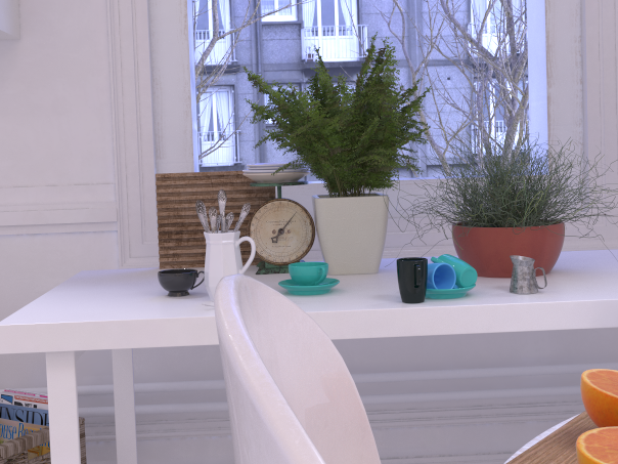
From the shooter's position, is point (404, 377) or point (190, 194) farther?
point (404, 377)

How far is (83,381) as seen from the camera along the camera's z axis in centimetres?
258

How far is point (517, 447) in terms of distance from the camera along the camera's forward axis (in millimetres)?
2619

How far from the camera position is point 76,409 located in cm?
160

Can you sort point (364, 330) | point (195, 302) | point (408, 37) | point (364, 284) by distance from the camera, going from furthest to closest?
point (408, 37), point (364, 284), point (195, 302), point (364, 330)

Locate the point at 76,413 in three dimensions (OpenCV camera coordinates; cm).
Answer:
(-41, 32, 160)

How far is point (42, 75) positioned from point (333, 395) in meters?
2.20

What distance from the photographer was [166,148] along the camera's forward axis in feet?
8.43

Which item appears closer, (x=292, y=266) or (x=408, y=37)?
(x=292, y=266)

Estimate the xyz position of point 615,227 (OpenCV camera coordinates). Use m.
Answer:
(0.88, -0.01, 2.61)

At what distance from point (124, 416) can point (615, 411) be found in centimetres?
173

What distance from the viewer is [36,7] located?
248cm

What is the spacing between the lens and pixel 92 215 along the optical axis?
8.26 feet

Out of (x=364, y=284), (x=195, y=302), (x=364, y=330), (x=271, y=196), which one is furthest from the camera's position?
(x=271, y=196)

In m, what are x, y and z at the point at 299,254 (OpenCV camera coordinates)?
(-0.02, 0.05, 2.10)

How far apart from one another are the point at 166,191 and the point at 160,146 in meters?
0.37

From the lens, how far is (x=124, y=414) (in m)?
2.26

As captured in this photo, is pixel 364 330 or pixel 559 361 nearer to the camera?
pixel 364 330

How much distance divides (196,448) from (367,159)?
3.64 feet

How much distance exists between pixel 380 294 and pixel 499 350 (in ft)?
3.32

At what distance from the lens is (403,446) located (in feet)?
8.57

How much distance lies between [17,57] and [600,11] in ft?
5.38

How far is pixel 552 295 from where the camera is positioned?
1651mm
